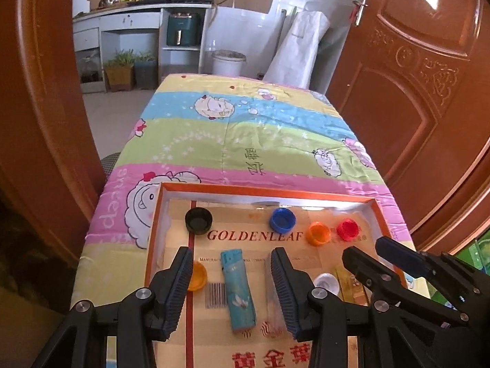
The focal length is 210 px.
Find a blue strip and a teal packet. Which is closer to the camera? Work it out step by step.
Blue strip: at (253, 110), depth ~ 42.8 cm
Teal packet: at (238, 291), depth ~ 18.4 cm
Compare the depths: 18.4 < 42.8
Closer: teal packet
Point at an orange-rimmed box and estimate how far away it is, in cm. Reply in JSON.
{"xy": [209, 366], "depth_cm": 13.9}
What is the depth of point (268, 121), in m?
0.395
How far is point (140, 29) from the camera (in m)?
1.241
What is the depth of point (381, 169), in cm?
66.6
